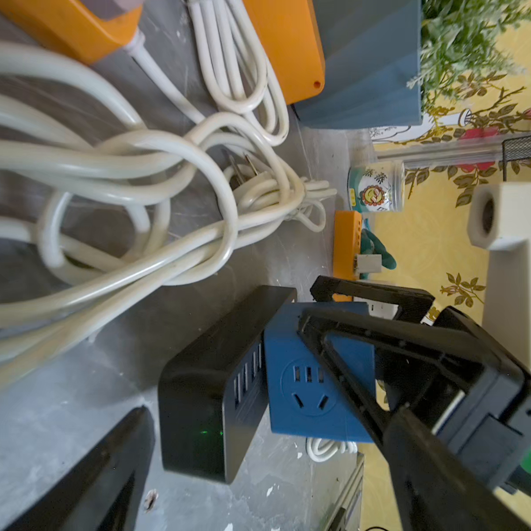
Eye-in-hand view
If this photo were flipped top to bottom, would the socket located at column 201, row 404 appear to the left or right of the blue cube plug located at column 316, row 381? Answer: left
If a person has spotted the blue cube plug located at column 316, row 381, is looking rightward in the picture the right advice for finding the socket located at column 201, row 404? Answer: no
